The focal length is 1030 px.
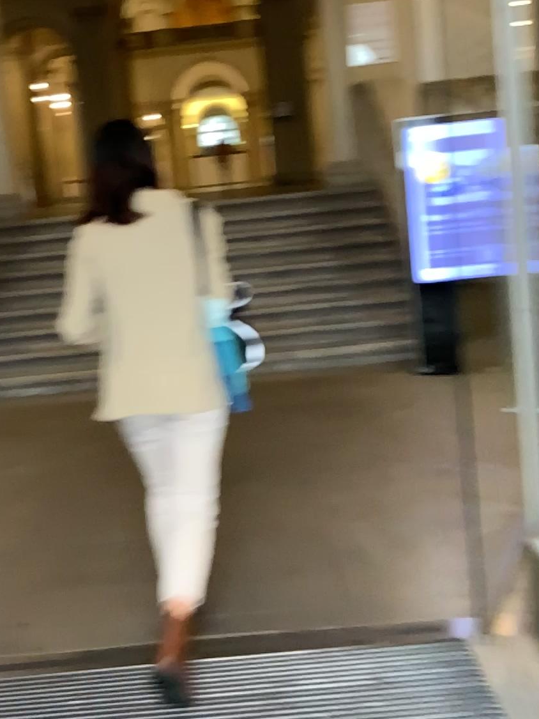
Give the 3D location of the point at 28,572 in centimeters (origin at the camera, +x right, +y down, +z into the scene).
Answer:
(-98, 86, 416)

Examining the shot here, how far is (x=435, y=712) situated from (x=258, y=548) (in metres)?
1.42

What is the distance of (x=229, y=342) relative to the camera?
3.17 metres

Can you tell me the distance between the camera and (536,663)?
10.1 ft

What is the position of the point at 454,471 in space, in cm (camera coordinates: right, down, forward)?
(88, 53, 500)

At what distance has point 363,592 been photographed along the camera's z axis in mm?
3724

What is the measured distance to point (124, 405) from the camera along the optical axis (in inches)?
122

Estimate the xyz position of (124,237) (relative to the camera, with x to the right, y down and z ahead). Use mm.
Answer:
(-444, -372, 3093)

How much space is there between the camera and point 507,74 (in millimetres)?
3194

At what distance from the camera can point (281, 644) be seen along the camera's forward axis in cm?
338

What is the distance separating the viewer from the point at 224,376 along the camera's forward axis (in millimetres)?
3159

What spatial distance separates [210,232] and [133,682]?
141cm

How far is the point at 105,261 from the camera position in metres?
3.10

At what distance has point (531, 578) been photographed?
3176 mm
